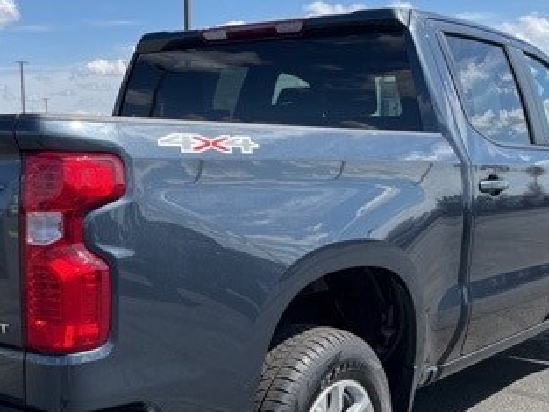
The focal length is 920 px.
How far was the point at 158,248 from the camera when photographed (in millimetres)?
2467

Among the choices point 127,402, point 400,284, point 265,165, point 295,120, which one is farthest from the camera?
point 295,120

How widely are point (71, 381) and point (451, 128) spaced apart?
2242mm

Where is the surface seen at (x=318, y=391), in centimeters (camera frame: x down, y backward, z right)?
(61, -301, 14)

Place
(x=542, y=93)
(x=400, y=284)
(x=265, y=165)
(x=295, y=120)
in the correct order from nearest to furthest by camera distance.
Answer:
(x=265, y=165)
(x=400, y=284)
(x=295, y=120)
(x=542, y=93)

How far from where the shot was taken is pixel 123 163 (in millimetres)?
2406

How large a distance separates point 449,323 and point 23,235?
2.15 m

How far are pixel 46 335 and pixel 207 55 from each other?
2489 millimetres

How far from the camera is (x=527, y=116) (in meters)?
4.85

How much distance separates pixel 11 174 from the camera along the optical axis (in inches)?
92.2

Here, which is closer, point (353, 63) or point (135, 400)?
point (135, 400)

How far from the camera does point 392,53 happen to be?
4034 mm

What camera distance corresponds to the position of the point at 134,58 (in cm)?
485

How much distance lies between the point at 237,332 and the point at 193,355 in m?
0.18

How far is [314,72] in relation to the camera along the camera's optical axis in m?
4.23

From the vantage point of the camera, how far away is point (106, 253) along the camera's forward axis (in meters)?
2.35

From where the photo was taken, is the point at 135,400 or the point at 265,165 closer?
the point at 135,400

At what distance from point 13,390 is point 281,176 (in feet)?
3.52

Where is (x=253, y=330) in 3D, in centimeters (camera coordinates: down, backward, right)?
(37, -276, -6)

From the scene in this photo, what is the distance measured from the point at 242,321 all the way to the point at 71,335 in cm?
60

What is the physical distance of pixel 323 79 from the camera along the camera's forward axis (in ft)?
13.8

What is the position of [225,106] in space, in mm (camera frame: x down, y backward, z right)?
(-481, -4508, -240)

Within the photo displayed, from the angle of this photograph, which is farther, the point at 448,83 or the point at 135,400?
the point at 448,83
